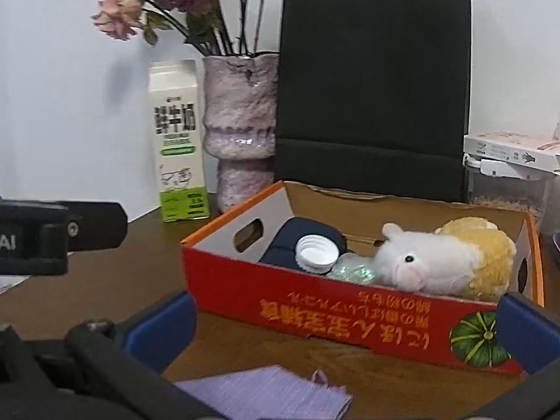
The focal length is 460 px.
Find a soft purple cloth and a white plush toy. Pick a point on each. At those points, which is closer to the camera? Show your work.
Soft purple cloth: pixel (272, 390), depth ≈ 31.3 cm
White plush toy: pixel (427, 266), depth ≈ 35.3 cm
Compare the depths: 31.3 < 35.3
Closer: soft purple cloth
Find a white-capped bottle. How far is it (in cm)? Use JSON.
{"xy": [319, 254], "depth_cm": 44.2}
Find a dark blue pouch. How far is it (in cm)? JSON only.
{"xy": [288, 238], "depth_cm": 47.9}
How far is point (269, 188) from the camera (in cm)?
59.0
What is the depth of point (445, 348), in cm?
35.8
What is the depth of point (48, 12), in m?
0.857
